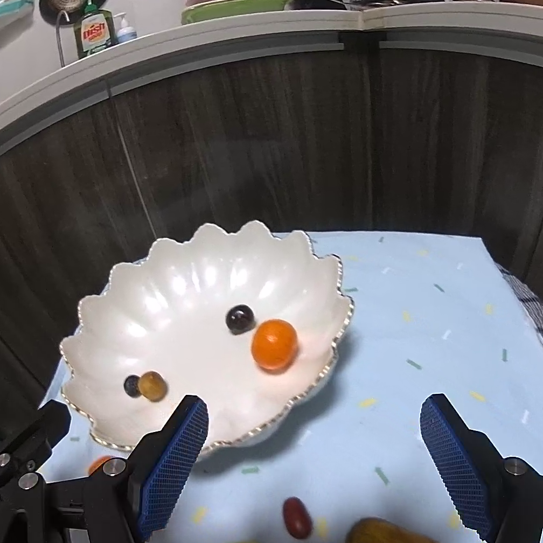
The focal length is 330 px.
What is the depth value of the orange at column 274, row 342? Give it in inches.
That's 10.9in.

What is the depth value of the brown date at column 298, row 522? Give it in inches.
That's 7.7in.

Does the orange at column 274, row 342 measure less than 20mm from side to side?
No

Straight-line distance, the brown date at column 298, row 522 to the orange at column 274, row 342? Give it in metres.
About 0.146m, straight-line.

